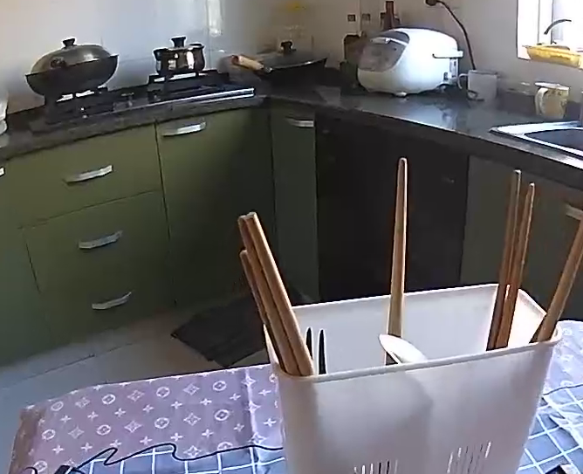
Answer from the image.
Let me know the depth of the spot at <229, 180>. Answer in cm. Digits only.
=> 182.9
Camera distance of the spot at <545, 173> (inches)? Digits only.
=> 36.2
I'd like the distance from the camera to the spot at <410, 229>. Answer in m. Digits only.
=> 1.326
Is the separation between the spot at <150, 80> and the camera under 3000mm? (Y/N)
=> Y.
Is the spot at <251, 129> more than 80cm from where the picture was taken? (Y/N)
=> Y.
